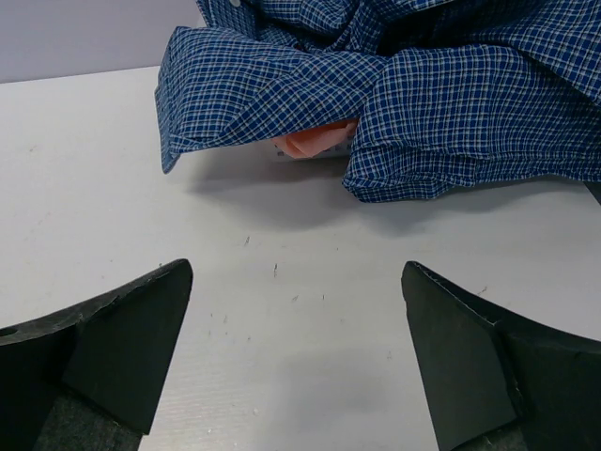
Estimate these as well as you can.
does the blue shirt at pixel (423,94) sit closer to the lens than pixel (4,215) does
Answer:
Yes.
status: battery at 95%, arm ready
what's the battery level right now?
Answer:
95%
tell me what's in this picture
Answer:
a crumpled dark blue checked cloth lies on a scuffed white surface, partly covering something pinkish-orange, with two dark gripper fingers in front.
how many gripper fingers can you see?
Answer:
two
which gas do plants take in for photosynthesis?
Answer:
carbon dioxide
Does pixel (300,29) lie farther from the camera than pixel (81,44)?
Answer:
No.
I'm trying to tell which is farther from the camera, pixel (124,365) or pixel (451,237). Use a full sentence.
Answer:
Out of pixel (124,365) and pixel (451,237), the one further from the camera is pixel (451,237).
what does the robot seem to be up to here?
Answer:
it looks like it's reaching in to handle the cloth on the table.
